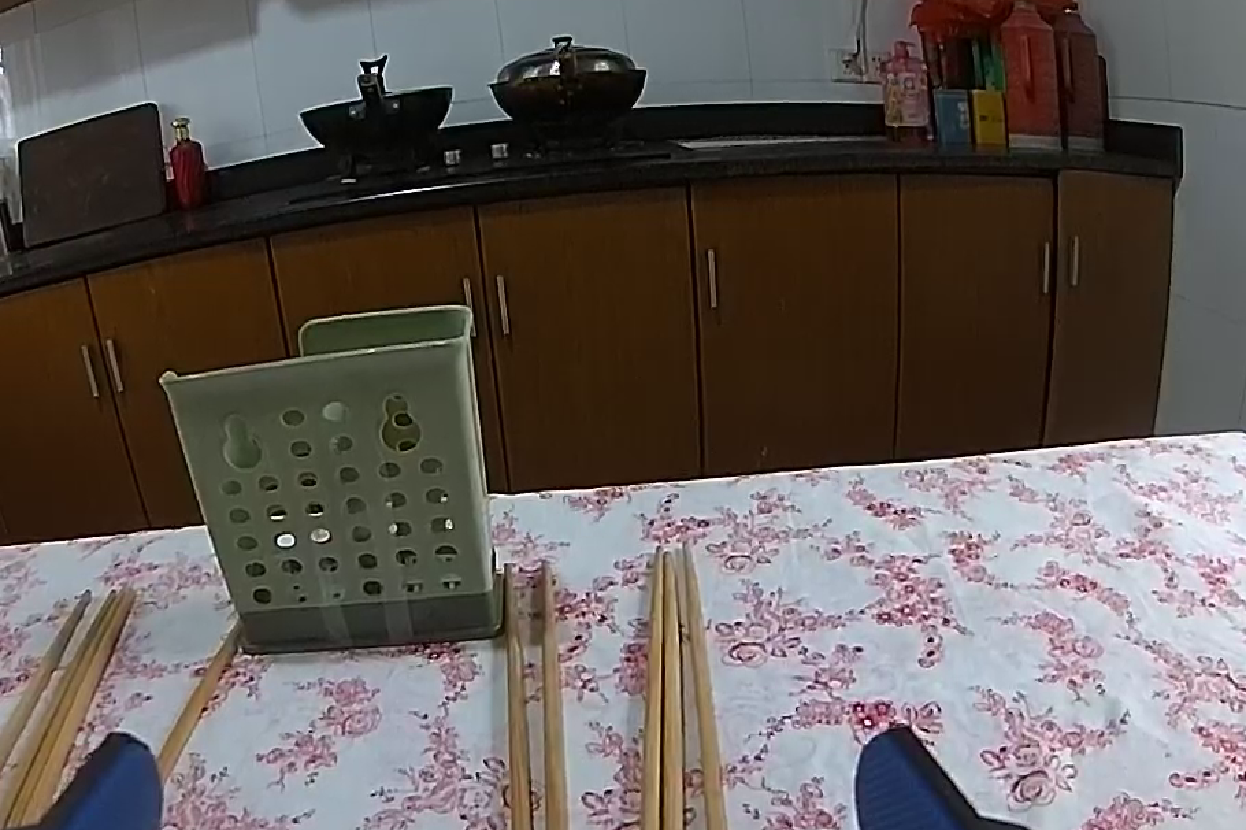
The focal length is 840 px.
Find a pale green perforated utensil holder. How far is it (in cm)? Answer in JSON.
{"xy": [336, 507], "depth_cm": 36.8}
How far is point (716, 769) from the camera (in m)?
0.30
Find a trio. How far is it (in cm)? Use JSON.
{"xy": [681, 781], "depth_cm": 29.4}
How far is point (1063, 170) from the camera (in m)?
1.36
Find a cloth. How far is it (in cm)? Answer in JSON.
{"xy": [1133, 712], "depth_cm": 27.8}
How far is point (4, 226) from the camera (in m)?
1.86
